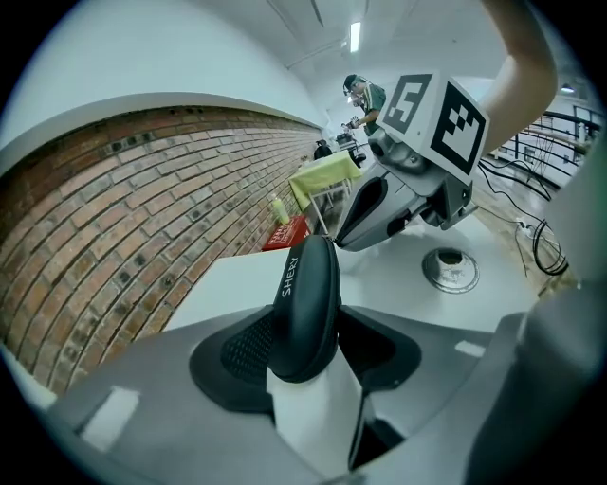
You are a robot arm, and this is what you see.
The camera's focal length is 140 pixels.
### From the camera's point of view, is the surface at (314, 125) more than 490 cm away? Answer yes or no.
No

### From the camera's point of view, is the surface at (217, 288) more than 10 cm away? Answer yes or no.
Yes

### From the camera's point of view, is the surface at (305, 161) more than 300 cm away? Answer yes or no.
No

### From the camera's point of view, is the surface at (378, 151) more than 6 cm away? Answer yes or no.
Yes

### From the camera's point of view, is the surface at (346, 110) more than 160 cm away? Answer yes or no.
Yes

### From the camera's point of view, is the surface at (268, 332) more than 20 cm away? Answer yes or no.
No

